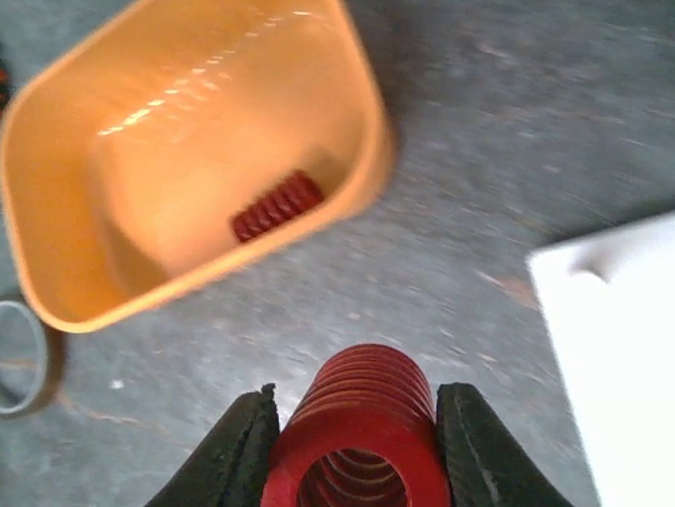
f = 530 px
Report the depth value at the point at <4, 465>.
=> 406 millimeters
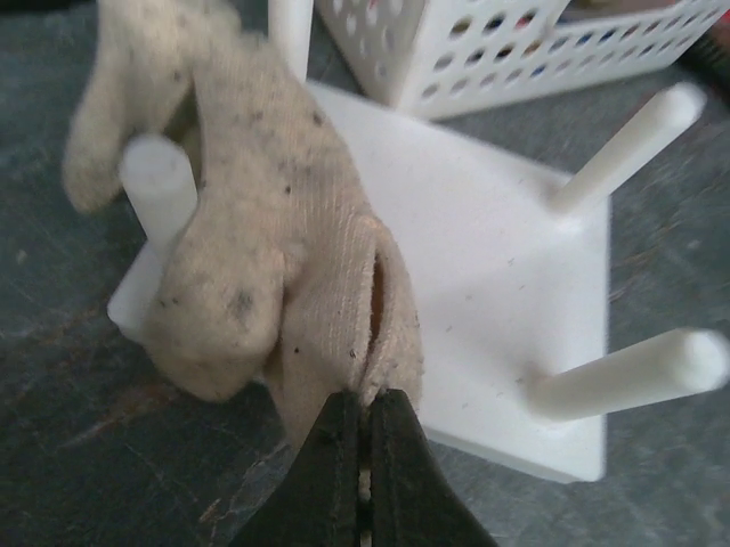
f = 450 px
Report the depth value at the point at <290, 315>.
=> 120 millimeters
